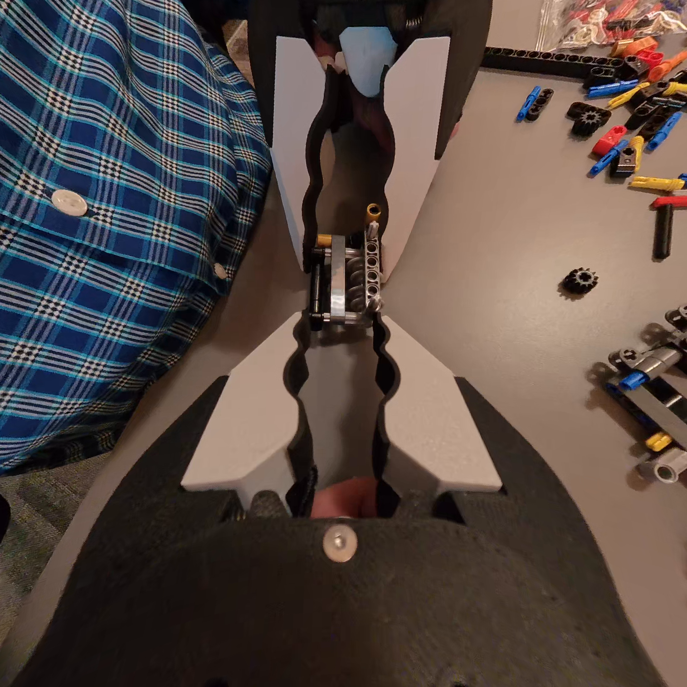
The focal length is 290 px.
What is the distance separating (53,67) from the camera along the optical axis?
4.47 inches

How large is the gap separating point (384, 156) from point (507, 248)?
110 mm

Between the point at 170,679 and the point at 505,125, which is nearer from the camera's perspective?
the point at 170,679

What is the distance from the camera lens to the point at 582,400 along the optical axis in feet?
0.443

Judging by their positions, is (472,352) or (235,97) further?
(235,97)

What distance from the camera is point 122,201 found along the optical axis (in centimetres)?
12.7

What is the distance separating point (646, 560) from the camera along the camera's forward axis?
114mm

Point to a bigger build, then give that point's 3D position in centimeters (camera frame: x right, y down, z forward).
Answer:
(654,401), at (13.0, 2.4, 12.0)

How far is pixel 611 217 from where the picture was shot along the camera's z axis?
15.8cm

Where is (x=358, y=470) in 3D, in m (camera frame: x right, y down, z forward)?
(0.008, 0.065, 0.147)

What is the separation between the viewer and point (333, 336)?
172 mm

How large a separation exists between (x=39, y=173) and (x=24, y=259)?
0.109 ft

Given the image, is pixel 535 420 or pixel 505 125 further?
pixel 505 125

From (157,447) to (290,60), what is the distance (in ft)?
0.532

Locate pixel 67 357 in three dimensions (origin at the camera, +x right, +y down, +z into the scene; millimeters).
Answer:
(-121, 6, 126)

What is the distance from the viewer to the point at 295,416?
0.078m

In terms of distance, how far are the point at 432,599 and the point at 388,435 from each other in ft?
0.111

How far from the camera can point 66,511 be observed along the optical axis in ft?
3.298
